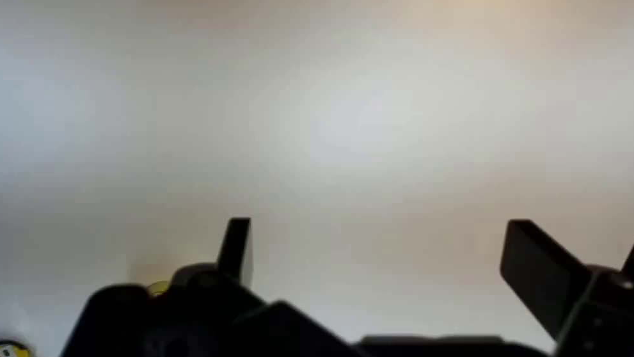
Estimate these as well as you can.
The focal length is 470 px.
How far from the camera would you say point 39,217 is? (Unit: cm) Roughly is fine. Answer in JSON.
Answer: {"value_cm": 64}
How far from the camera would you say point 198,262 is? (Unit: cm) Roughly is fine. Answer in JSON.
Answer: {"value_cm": 68}
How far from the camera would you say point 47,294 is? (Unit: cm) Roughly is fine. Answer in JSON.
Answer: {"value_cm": 70}
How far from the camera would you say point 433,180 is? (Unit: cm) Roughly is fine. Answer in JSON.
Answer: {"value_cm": 64}
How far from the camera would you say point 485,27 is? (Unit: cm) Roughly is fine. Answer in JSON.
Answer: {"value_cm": 55}
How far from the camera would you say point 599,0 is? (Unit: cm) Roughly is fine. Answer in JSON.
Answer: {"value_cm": 55}
